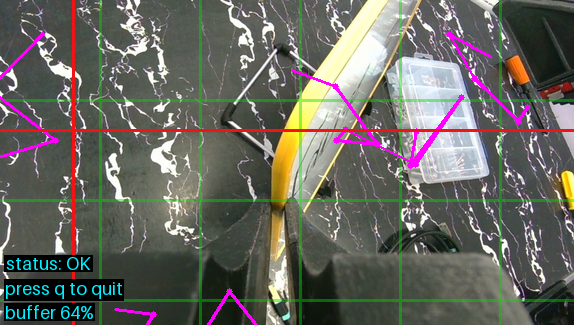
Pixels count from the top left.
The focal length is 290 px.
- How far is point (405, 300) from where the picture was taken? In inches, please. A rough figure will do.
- 1 inch
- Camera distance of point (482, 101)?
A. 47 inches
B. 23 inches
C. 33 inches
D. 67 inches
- B
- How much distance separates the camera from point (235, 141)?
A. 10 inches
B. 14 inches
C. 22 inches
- B
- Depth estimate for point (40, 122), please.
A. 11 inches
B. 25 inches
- A
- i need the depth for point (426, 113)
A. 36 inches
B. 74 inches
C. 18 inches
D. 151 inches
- C
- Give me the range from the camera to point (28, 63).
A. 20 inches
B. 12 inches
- B
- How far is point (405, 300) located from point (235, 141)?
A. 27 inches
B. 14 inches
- B
